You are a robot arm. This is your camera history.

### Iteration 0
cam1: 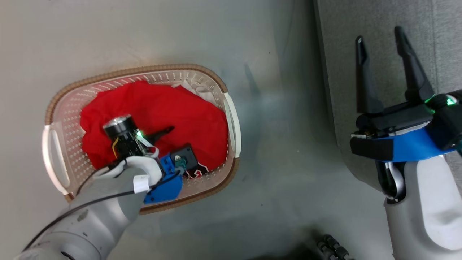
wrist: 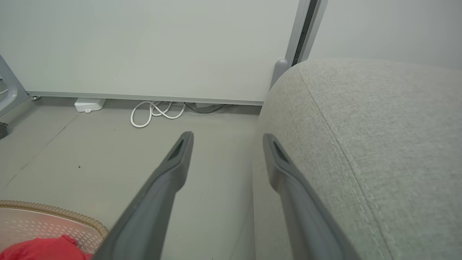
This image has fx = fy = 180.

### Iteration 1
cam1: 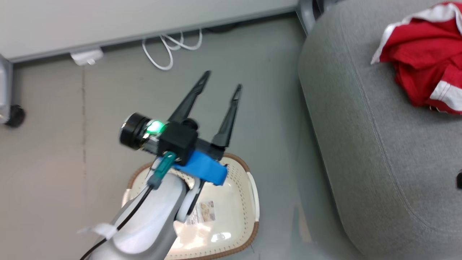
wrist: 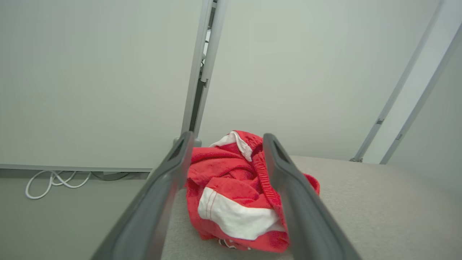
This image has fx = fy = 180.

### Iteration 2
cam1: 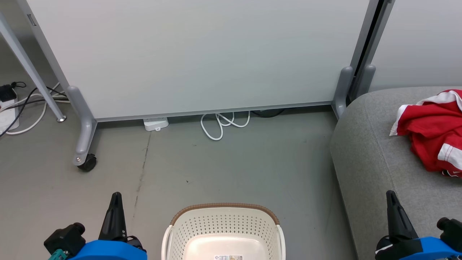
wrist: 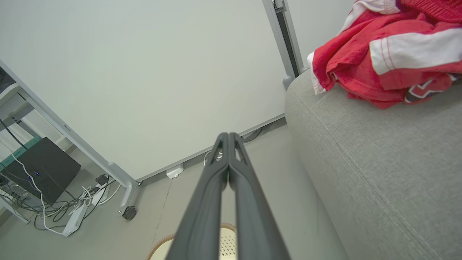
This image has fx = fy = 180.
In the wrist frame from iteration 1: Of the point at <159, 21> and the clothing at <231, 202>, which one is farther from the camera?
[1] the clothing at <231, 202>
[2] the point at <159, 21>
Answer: [2] the point at <159, 21>
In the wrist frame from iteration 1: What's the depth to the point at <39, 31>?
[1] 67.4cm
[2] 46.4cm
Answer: [2] 46.4cm
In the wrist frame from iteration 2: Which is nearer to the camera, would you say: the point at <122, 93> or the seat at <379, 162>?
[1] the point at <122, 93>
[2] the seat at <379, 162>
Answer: [2] the seat at <379, 162>
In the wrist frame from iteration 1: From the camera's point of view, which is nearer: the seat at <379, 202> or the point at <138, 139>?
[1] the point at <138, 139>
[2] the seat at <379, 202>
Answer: [2] the seat at <379, 202>
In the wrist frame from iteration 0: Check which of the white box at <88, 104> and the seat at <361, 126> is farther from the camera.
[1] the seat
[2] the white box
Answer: [2] the white box
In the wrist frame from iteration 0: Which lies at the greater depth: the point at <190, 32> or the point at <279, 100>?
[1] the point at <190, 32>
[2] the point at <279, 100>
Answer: [1] the point at <190, 32>
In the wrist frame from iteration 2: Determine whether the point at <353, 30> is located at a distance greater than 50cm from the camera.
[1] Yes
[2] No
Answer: [2] No
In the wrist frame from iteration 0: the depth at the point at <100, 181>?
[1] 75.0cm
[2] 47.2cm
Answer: [2] 47.2cm
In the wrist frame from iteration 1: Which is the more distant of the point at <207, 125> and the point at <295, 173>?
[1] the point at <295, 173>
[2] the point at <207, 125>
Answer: [2] the point at <207, 125>
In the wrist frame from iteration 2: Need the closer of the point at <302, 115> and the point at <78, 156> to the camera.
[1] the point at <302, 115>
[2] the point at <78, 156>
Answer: [1] the point at <302, 115>
